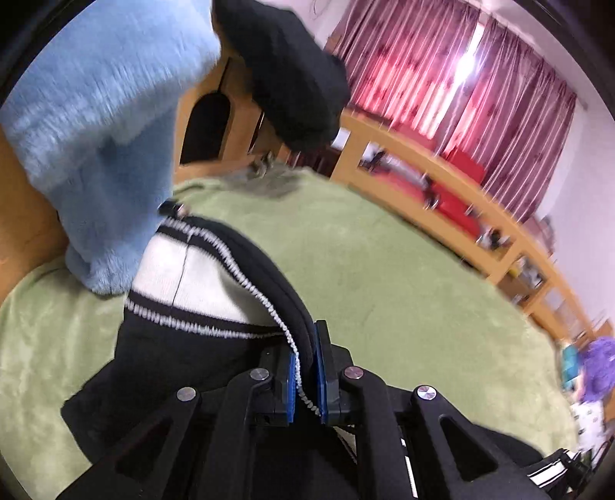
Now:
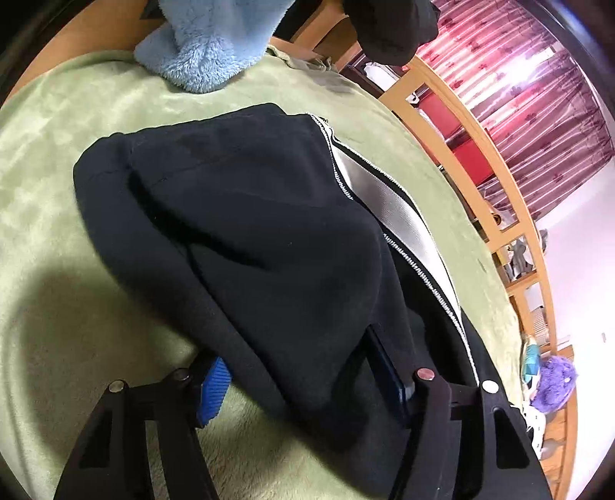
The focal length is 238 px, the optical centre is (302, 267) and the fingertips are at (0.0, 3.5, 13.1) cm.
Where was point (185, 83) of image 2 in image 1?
[109, 293]
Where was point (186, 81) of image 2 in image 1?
[109, 292]
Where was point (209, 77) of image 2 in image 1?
[124, 282]
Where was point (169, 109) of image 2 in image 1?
[103, 329]
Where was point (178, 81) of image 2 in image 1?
[104, 294]
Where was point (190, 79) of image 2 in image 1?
[111, 290]
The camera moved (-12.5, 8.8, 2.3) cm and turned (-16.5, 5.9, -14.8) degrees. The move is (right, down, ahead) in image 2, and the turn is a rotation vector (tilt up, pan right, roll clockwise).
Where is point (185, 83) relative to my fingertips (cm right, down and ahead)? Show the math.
Same point in image 1: (109, 293)
Lens distortion: too large to triangulate
Depth by eye ≈ 15.4 cm
Right of the camera ≈ -11.2 cm
Down from the camera ≈ -17.6 cm
Offset = (right, down, depth) − fingertips = (-11.2, -17.6, 15.4) − (0.0, 3.5, 13.1) = (-11.2, -21.1, 2.3) cm
If I closed now, would that point be between the fingertips? no
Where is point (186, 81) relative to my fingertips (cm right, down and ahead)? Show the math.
Same point in image 1: (109, 292)
Lens distortion: too large to triangulate
Depth by eye ≈ 15.5 cm
Right of the camera ≈ -11.2 cm
Down from the camera ≈ -17.9 cm
Offset = (right, down, depth) − fingertips = (-11.2, -17.9, 15.5) − (0.0, 3.5, 13.1) = (-11.2, -21.4, 2.4) cm
If I closed now, would that point be between the fingertips? no
